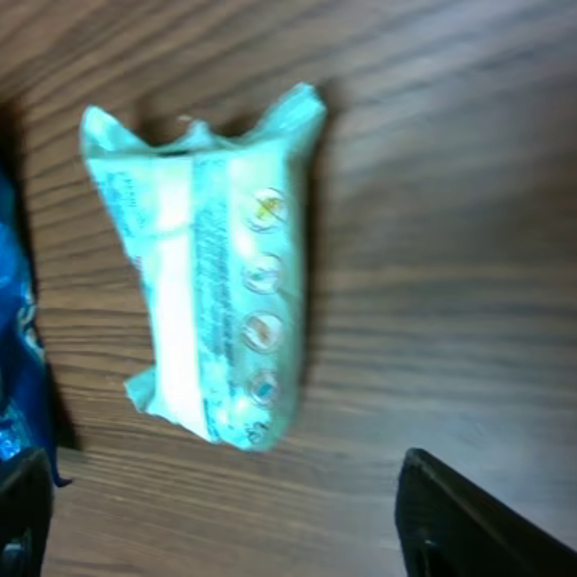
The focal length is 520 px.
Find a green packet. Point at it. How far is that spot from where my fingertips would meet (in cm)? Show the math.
Where the fingertips would meet: at (220, 477), depth: about 9.5 cm
Green packet: at (202, 194), depth: about 14.5 cm
Forward = object depth - fingertip depth = 14.5 - 9.5 = 5.0 cm
Right of the fingertips: about -0.5 cm
Down from the fingertips: about -6.0 cm
Total distance = sqrt(forward^2 + right^2 + down^2) = sqrt(5.0^2 + (-0.5)^2 + (-6.0)^2) = 7.8 cm
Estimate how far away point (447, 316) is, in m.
0.16
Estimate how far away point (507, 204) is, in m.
0.14
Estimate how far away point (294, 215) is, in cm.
15.0
